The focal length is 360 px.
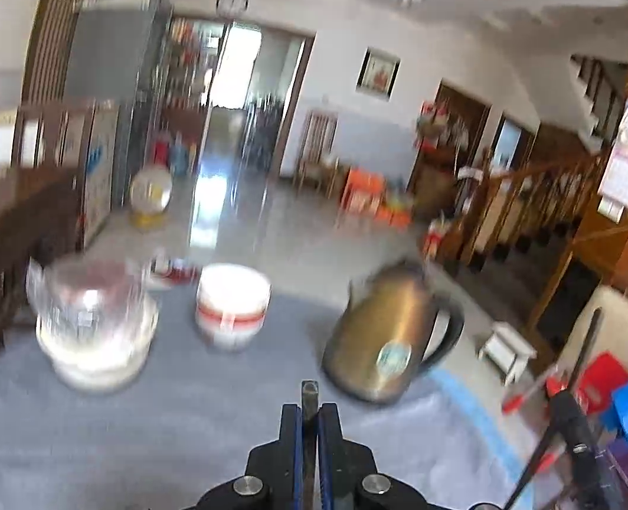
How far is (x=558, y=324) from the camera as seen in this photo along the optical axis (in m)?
1.97

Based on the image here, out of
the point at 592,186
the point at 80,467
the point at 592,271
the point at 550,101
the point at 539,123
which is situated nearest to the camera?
the point at 80,467

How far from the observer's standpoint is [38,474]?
0.27 metres

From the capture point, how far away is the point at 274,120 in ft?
14.74

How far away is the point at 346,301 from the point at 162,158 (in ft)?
9.35

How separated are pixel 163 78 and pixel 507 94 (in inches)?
188.26

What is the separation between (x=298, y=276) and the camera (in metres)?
2.34

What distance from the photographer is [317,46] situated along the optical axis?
4.04 metres

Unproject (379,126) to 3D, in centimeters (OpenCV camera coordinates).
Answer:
(87.9, -175.9, 464.9)

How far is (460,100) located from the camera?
15.303 feet

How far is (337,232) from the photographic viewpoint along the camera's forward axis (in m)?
3.39

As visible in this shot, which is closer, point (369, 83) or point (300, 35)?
point (300, 35)

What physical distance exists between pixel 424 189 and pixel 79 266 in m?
4.85

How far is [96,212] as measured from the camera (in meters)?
2.08

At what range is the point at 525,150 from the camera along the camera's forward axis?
203.34 inches

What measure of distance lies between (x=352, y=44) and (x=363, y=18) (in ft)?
1.37

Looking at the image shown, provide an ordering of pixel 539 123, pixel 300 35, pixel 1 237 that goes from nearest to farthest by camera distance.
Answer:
pixel 1 237 < pixel 300 35 < pixel 539 123

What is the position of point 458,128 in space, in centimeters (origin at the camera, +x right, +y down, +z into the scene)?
(209.7, -193.9, 484.3)

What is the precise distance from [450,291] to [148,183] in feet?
8.02

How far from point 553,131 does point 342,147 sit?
3.50 metres

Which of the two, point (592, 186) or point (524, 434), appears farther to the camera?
point (592, 186)

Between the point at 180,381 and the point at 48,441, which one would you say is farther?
the point at 180,381

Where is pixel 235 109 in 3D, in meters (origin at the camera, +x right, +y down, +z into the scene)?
(-0.970, -1.904, 4.338)
